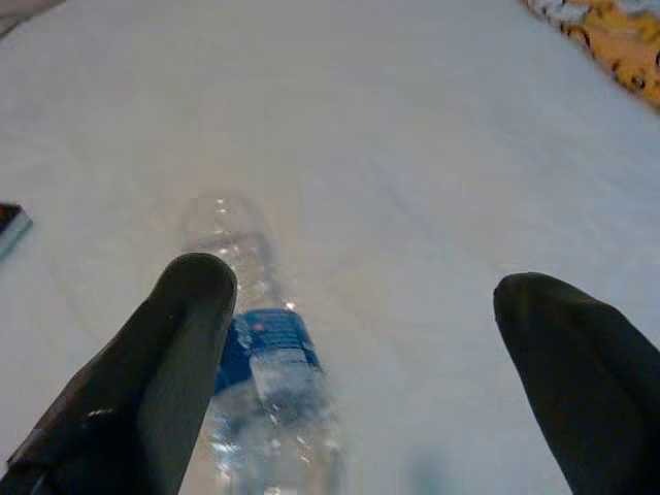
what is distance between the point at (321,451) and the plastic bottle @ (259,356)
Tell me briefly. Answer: ~6.3 cm
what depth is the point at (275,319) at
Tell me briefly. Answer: Roughly 22.2 cm.
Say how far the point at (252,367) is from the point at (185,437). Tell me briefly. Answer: I get 13.1 cm.
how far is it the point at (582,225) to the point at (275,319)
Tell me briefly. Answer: Roughly 27.8 cm.
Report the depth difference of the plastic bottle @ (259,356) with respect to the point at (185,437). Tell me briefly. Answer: About 13.2 cm further away.
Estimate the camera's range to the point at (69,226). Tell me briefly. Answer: 32.6 cm or so.
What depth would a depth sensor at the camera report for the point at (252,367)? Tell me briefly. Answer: Roughly 20.0 cm from the viewpoint.
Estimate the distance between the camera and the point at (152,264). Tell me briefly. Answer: About 30.2 cm.
